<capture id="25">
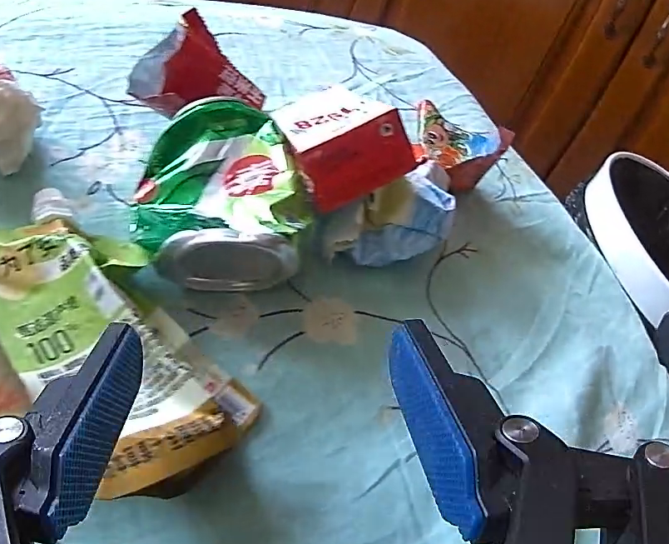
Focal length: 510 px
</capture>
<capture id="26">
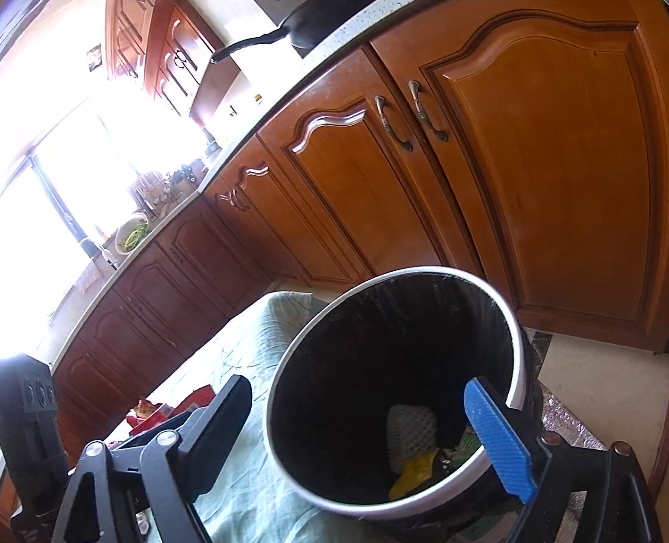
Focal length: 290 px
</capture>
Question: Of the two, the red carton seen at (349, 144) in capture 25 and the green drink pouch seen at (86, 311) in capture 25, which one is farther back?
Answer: the red carton

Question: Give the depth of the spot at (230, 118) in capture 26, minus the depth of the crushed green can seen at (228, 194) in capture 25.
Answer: 150.0cm

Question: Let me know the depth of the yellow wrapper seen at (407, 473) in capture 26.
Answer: 22.7cm

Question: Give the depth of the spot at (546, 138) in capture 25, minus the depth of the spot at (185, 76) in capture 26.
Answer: -40.1cm

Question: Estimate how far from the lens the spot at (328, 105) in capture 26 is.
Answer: 48.9cm

